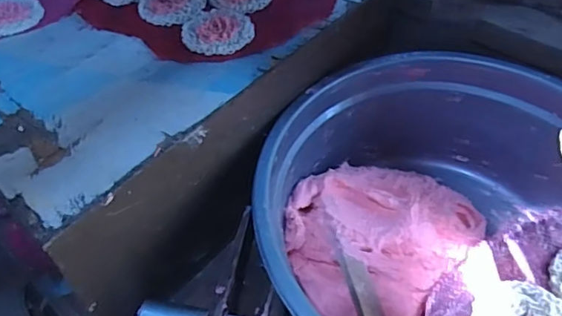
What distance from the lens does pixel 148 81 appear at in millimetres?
529

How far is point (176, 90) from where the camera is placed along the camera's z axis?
0.52 metres

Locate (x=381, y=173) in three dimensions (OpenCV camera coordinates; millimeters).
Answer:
(127, 20, 654)

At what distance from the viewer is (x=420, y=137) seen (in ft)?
2.37

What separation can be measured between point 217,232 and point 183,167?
15.6 cm

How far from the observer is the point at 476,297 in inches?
16.94

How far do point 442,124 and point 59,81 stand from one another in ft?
1.65

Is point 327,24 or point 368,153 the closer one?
point 327,24

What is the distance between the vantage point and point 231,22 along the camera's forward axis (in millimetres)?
572

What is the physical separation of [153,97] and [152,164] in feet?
0.30

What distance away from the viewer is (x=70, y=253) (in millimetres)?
424

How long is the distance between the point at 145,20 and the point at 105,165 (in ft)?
0.72

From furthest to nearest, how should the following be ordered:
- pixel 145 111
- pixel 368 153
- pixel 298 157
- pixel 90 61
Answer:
pixel 368 153, pixel 298 157, pixel 90 61, pixel 145 111

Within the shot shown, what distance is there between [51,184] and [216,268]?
0.897 ft

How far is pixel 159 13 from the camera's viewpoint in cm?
58.6

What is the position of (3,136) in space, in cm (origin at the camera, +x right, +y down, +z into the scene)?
(-26.9, -2.0, 47.5)

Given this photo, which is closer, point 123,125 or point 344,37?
point 123,125

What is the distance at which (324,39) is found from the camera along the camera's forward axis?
58.0 centimetres

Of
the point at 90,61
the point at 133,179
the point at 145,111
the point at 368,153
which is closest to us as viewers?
the point at 133,179

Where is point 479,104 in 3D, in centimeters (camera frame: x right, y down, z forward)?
(27.3, -7.4, 70.7)

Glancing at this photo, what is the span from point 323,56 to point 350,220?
19.4 centimetres

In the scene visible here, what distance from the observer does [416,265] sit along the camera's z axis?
0.55 m

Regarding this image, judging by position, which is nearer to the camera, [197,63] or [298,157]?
[197,63]
